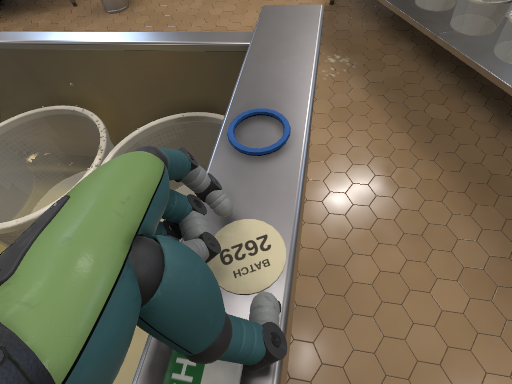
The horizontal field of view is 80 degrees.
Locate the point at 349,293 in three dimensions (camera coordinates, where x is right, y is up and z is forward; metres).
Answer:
(0.322, -0.350, 1.051)

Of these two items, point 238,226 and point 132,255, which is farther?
point 238,226

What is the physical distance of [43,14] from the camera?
8.388 ft

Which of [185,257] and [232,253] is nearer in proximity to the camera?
[185,257]

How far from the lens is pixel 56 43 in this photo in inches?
16.38

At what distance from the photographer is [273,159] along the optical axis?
242 millimetres

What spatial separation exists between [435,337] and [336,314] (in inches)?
11.92

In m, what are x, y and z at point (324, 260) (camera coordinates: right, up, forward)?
(0.253, -0.253, 1.126)

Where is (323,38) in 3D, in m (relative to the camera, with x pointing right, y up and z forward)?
(0.435, 0.990, 1.966)

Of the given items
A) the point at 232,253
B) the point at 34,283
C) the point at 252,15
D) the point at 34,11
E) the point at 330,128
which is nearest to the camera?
the point at 34,283

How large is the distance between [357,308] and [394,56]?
1.490 meters

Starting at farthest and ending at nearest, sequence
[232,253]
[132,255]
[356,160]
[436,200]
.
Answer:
[356,160]
[436,200]
[232,253]
[132,255]

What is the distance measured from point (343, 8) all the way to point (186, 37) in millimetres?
2204

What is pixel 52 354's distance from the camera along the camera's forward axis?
6.2cm

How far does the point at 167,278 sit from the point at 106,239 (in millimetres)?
22

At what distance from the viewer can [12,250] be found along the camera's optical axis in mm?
82

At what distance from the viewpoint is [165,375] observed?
6.31 inches

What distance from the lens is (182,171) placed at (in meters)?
0.166

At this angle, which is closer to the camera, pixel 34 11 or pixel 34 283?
pixel 34 283

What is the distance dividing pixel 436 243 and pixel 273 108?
1100mm

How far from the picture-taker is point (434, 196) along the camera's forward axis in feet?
4.055

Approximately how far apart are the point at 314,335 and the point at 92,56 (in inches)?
37.68

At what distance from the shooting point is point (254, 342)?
0.433 ft
